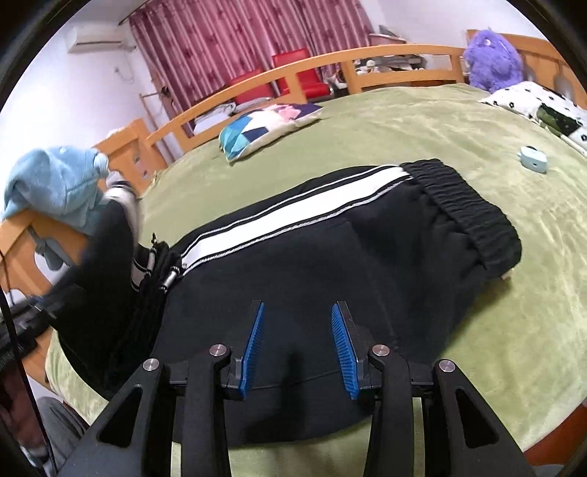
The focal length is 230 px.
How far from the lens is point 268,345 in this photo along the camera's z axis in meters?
0.163

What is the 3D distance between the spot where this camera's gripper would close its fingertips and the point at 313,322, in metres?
0.044

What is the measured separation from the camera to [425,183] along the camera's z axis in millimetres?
173

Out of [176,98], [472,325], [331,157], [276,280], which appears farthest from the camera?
[176,98]

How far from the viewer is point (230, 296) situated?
0.221 m

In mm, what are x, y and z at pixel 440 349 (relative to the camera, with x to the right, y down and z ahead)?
(85, 59, 106)

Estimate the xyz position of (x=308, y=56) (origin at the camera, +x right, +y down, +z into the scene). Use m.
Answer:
(0.101, -1.837, 1.558)

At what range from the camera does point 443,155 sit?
310 millimetres

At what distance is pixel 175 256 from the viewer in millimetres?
304

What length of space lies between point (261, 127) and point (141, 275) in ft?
1.797

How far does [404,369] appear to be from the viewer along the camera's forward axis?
0.213 feet

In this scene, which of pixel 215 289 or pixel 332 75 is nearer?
pixel 215 289

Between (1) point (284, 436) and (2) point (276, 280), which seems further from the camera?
(2) point (276, 280)

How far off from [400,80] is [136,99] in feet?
7.514

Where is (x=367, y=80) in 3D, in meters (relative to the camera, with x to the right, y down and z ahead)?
(0.338, -0.821, 0.828)

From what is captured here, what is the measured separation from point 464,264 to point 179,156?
8.499ft

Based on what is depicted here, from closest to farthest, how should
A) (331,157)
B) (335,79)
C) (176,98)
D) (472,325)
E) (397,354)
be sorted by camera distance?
1. (397,354)
2. (472,325)
3. (331,157)
4. (335,79)
5. (176,98)

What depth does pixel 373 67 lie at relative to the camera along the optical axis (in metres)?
1.276

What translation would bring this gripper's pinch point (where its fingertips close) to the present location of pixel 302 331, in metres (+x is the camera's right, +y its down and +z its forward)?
(0.002, 0.025, 0.035)

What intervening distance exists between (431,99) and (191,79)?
2320mm

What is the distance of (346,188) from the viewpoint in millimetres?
236

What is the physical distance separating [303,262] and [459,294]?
0.450 ft

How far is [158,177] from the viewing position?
1.027 metres

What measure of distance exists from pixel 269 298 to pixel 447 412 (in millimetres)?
171

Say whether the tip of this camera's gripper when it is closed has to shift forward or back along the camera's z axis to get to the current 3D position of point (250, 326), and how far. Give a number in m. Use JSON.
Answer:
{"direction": "back", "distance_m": 0.034}

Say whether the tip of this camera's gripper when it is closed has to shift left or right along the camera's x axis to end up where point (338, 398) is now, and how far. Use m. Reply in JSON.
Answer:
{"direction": "right", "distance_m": 0.024}

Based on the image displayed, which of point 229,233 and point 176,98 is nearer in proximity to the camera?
point 229,233
